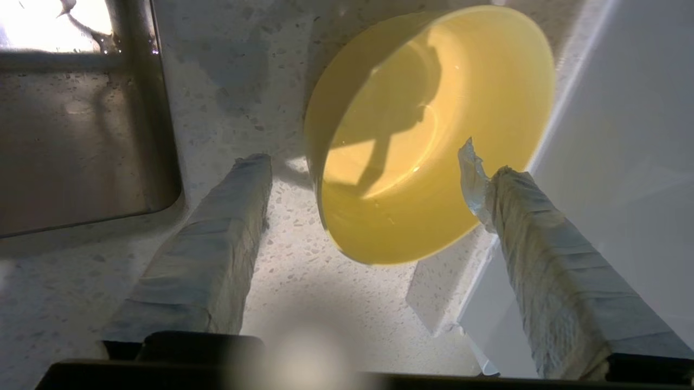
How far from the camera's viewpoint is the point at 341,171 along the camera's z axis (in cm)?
19.3

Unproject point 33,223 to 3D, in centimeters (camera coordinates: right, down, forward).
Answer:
(-13.0, 1.1, 14.3)

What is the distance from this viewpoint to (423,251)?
192mm

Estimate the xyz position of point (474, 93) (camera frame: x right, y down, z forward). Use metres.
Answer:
(0.067, -0.055, 0.185)

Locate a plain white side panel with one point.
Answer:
[623,135]

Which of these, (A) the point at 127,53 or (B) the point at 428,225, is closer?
(A) the point at 127,53

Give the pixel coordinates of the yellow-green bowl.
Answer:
(428, 135)

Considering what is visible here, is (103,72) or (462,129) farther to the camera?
(462,129)

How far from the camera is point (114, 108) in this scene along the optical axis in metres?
0.136

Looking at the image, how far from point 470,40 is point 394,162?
0.243 ft

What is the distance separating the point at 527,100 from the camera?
0.170 m

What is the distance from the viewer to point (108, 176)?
0.147 meters

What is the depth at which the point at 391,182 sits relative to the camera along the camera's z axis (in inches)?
8.30

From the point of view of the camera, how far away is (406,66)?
0.174m

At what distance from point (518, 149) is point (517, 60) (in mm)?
48

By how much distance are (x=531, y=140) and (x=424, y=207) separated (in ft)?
0.218

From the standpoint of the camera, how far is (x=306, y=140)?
0.532 ft

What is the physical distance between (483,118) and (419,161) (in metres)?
0.043
